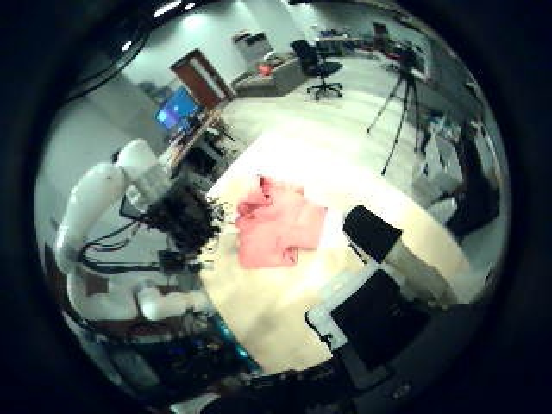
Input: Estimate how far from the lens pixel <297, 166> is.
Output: 50 cm
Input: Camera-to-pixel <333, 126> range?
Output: 142 cm
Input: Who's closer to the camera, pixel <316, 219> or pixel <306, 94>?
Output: pixel <316, 219>
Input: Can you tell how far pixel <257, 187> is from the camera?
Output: 41 cm
